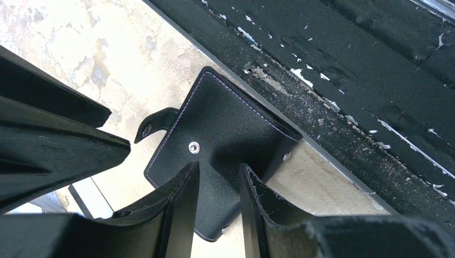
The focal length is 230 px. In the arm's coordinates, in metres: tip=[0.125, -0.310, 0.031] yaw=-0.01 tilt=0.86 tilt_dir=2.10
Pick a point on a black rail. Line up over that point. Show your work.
Black rail: pixel (349, 80)
Spot straight below the gripper: (225, 165)
Gap right in the image: about 0.069 m
Gap up in the image: about 0.056 m
Image right, in the arm's axes = (cos(yaw), sin(yaw)) = (cos(-0.01), sin(-0.01)) = (1.000, -0.010)
Image up, in the arm's axes = (-sin(yaw), cos(yaw)) = (0.010, 1.000)
Move = gap right * image right + gap up * image up = 0.069 * (1.000, -0.010) + 0.056 * (0.010, 1.000) = (0.070, 0.055) m
Goal = tip + move = (0.125, -0.310) + (0.070, 0.055) = (0.195, -0.255) m
Distance to move = sqrt(0.070^2 + 0.055^2) = 0.089 m
Lined up to begin with (within 0.02 m)? 0.089 >= 0.02, so no
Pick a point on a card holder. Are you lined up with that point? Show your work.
Card holder: pixel (225, 129)
Spot straight below the gripper: (225, 165)
Gap right in the image: about 0.000 m
Gap up in the image: about 0.025 m
Image right, in the arm's axes = (cos(yaw), sin(yaw)) = (cos(-0.01), sin(-0.01)) = (1.000, -0.010)
Image up, in the arm's axes = (-sin(yaw), cos(yaw)) = (0.010, 1.000)
Move = gap right * image right + gap up * image up = 0.000 * (1.000, -0.010) + 0.025 * (0.010, 1.000) = (0.000, 0.025) m
Goal = tip + move = (0.125, -0.310) + (0.000, 0.025) = (0.125, -0.285) m
Distance to move = sqrt(0.000^2 + 0.025^2) = 0.025 m
Lined up (within 0.02 m)? 0.025 >= 0.02, so no
